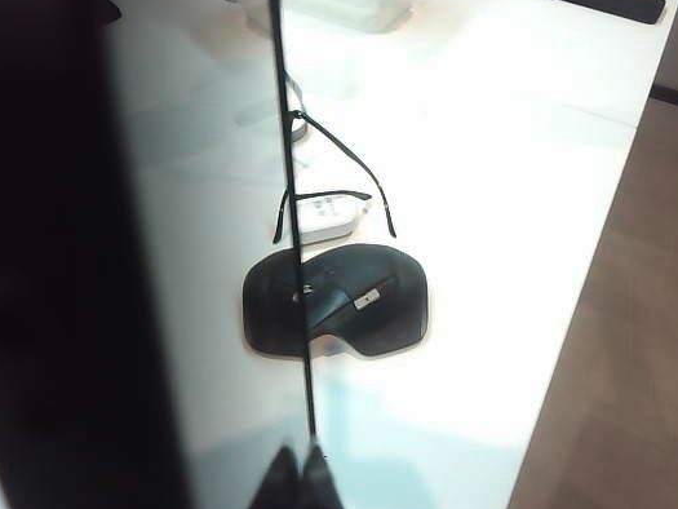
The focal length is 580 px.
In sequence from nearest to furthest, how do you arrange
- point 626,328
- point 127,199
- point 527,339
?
point 527,339 < point 127,199 < point 626,328

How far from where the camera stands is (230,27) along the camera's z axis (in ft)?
2.286

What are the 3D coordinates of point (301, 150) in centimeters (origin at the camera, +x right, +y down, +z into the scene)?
(-3.5, -9.7, 54.2)

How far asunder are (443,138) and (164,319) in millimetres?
325

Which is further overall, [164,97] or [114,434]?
[164,97]

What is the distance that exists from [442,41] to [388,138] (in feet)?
0.742

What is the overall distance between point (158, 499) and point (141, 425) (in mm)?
45

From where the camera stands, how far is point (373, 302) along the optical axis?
378mm

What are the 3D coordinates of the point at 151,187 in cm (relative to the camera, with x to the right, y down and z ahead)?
(-15.6, -5.6, 48.8)

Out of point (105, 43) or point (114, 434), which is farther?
point (105, 43)

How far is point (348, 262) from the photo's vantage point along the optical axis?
1.295ft

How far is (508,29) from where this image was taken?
2.486ft

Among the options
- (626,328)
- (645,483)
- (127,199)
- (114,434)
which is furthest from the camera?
(626,328)

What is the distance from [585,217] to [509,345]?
0.166 metres

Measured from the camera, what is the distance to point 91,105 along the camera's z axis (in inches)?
22.15

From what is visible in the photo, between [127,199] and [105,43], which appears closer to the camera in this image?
[127,199]

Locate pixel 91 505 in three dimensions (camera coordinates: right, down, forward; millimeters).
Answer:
(-128, 130, 308)

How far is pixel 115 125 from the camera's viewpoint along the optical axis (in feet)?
1.784

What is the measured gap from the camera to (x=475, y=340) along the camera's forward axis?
40.5cm

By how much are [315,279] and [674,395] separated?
45.20 inches

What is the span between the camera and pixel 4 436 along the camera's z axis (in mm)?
333

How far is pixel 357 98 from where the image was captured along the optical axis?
2.005 ft

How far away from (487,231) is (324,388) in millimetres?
201
